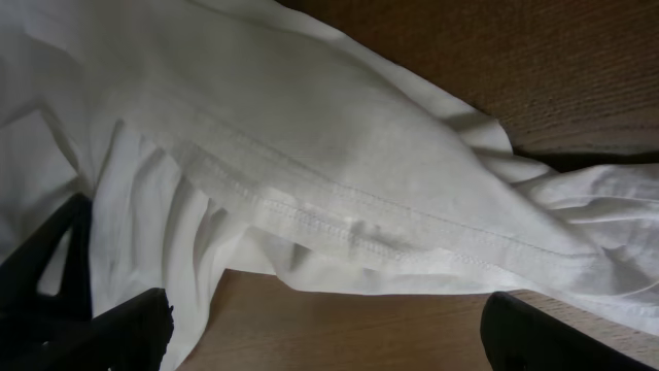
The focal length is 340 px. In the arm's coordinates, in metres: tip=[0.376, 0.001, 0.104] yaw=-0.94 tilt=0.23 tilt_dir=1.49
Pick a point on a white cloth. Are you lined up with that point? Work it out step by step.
White cloth: pixel (316, 173)
Spot straight below the gripper: (356, 207)
Offset right in the image ~ -0.020 m
Offset up in the image ~ 0.018 m
Image right, in the arm's axes = (cos(yaw), sin(yaw)) = (cos(-0.94), sin(-0.94)) = (0.590, -0.808)
Image up, in the arm's axes = (-sin(yaw), cos(yaw)) = (0.808, 0.590)
Move = offset right * image right + offset up * image up = -0.020 * (0.590, -0.808) + 0.018 * (0.808, 0.590) = (0.003, 0.027) m
Goal = tip + move = (0.376, 0.001) + (0.003, 0.027) = (0.379, 0.028) m
Length of the move = sqrt(0.003**2 + 0.027**2) = 0.027 m
Lined up (within 0.02 m)? 0.027 >= 0.02, so no
